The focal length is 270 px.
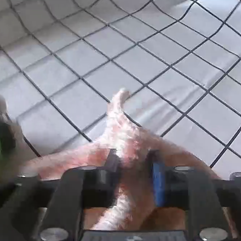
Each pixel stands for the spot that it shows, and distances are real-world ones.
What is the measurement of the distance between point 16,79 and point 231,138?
0.213 m

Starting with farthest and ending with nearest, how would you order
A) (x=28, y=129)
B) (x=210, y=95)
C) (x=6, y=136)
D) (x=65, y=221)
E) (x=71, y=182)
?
(x=210, y=95) > (x=28, y=129) > (x=6, y=136) > (x=71, y=182) > (x=65, y=221)

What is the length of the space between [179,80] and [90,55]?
97 mm

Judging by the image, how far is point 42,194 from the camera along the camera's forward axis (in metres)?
0.085

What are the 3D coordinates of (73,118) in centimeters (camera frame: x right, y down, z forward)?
(-4.1, -0.1, 23.7)

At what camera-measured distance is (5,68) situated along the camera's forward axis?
0.267 metres

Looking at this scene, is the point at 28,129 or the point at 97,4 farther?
the point at 97,4

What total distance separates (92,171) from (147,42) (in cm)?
23.4

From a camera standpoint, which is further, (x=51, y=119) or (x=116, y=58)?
(x=116, y=58)

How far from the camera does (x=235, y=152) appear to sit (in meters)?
0.224

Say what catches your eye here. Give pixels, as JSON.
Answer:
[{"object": "fuzzy cloth", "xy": [126, 137]}]

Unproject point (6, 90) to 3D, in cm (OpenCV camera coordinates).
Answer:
(-11.2, -2.7, 25.0)

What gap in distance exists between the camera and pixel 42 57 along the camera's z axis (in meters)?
0.280

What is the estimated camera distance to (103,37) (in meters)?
0.303

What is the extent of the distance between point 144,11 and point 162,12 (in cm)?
2.5

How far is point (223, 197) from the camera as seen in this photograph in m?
0.083

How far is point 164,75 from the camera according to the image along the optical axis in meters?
0.273

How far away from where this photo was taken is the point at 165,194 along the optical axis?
0.301ft
